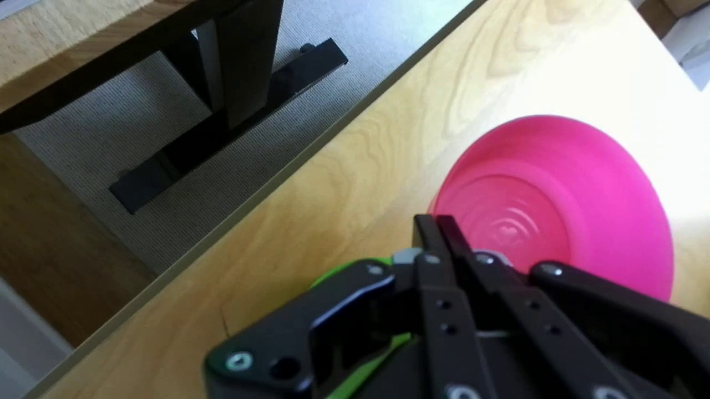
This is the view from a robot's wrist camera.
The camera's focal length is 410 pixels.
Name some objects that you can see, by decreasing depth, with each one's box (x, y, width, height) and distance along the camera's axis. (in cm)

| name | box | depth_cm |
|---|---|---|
| wooden desk with black legs | [0, 0, 347, 345] | 92.9 |
| wooden desk with black legs | [34, 0, 676, 398] | 30.6 |

